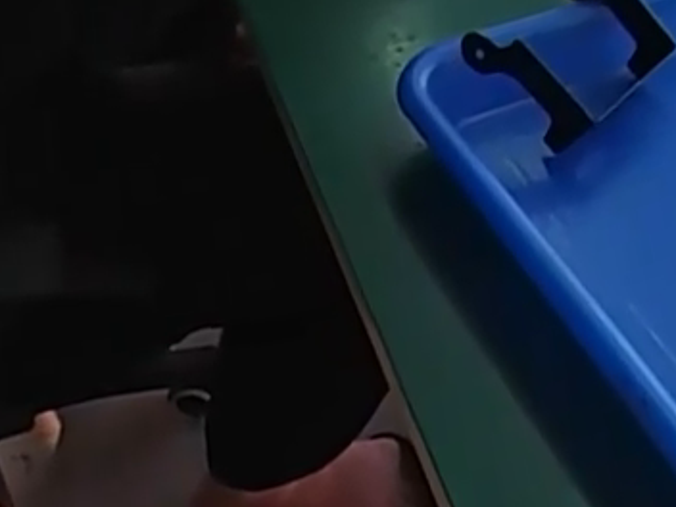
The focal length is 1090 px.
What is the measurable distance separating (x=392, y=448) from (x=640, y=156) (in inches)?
31.38

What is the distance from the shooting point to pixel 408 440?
45.18 inches

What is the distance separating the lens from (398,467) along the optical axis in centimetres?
116.3

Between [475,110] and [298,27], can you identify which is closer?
[475,110]

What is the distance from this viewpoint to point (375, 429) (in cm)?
114.4

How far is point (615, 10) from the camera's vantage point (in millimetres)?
410

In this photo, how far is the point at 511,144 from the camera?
1.329 ft

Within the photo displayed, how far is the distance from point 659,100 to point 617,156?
3.2cm

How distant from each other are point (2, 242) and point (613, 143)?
1.299ft

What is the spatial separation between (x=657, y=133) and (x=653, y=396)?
15.2 cm

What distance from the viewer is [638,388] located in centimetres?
28.5

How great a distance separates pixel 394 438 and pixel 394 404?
0.126ft

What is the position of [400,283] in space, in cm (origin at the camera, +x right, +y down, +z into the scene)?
(2.0, 1.0, 35.0)

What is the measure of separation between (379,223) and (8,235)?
35.7 centimetres

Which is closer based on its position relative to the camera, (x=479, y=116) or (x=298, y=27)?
(x=479, y=116)

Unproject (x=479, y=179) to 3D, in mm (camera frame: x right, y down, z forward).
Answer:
(44, -23, 341)

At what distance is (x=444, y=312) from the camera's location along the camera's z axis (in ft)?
1.124

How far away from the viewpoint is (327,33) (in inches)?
30.01

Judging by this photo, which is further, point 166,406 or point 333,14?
point 166,406

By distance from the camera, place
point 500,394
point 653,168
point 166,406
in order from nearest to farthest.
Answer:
1. point 500,394
2. point 653,168
3. point 166,406

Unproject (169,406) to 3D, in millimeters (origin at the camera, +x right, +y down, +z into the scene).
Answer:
(-184, 168, 1229)

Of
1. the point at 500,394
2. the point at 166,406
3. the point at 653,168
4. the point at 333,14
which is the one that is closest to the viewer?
the point at 500,394

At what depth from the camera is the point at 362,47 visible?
0.775m
